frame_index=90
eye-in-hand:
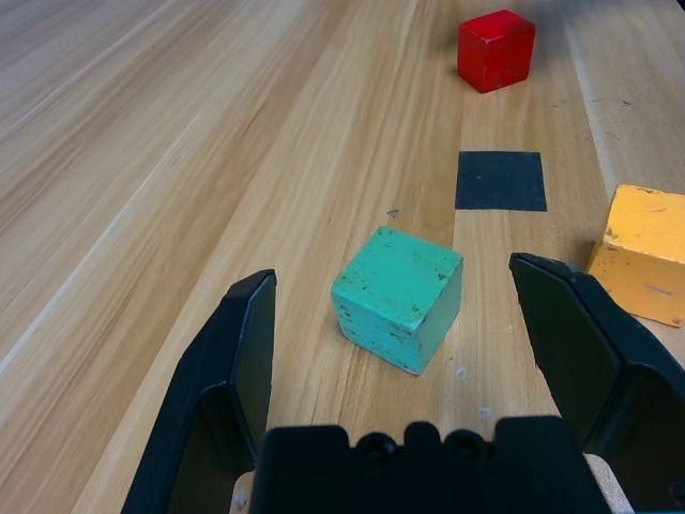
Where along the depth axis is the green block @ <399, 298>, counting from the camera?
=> 17.1 cm
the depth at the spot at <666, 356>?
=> 7.4 cm
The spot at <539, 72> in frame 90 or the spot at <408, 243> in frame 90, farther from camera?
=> the spot at <539, 72> in frame 90
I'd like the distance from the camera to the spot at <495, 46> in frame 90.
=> 29.3 cm
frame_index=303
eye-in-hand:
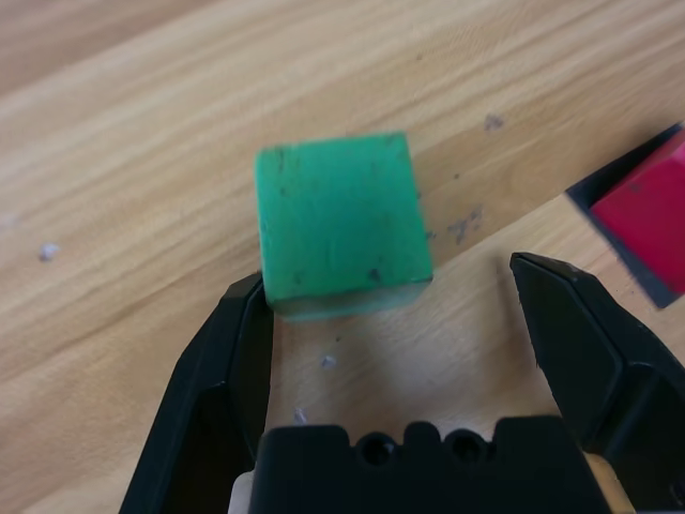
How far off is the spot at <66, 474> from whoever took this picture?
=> 12.9 cm
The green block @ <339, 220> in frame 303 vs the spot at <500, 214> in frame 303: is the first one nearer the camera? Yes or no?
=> yes
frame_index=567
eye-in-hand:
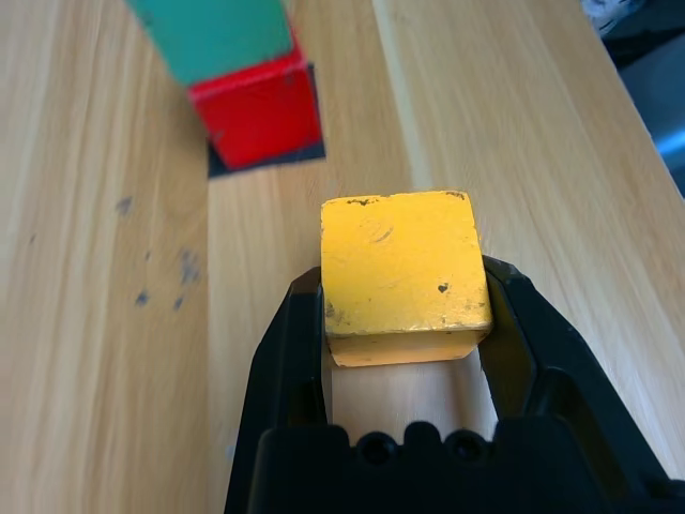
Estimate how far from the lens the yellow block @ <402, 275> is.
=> 10.6 cm
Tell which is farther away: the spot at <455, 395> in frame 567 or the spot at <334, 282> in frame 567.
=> the spot at <455, 395> in frame 567
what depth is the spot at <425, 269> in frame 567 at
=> 10.6 cm
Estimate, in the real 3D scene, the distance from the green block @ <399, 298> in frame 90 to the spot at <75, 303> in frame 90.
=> 19.3 cm
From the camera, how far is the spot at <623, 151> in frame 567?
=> 16.6 cm
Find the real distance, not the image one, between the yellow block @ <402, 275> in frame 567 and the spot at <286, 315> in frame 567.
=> 3.0 cm
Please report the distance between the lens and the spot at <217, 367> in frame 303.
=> 8.0 cm
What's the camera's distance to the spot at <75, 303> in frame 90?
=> 24.5 cm
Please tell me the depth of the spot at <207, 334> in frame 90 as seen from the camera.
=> 9.0 cm
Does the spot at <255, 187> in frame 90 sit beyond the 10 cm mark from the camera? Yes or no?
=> yes
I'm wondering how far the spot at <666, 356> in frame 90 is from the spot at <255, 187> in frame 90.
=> 25.4 cm
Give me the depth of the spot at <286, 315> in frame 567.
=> 9.7 cm
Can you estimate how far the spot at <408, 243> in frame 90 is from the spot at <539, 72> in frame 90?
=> 23.0 cm
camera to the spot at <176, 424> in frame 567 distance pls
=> 14.1 cm
